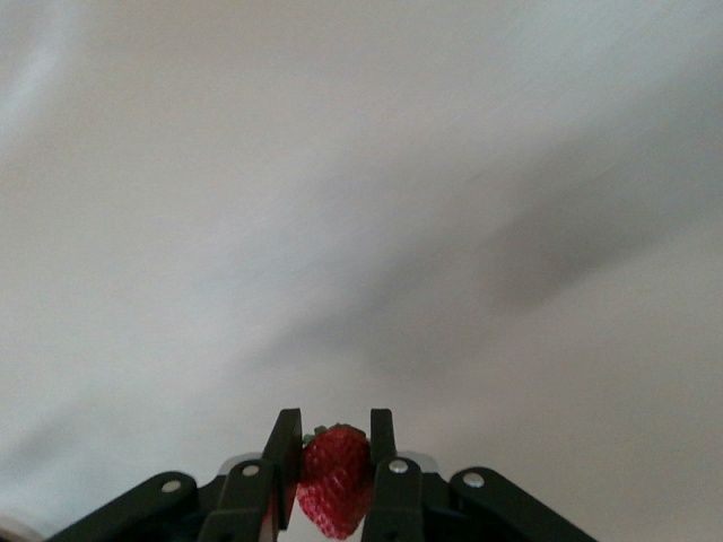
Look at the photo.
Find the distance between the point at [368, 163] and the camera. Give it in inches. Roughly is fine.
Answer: It's 10 in away.
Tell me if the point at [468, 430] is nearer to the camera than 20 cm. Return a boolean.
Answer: False
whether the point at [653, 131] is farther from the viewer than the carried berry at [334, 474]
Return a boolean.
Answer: True
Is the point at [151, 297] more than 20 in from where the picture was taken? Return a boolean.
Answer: False
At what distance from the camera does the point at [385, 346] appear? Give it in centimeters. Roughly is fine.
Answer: It's roughly 28 cm from the lens.
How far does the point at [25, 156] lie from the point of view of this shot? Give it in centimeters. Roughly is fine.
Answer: Looks like 32 cm.
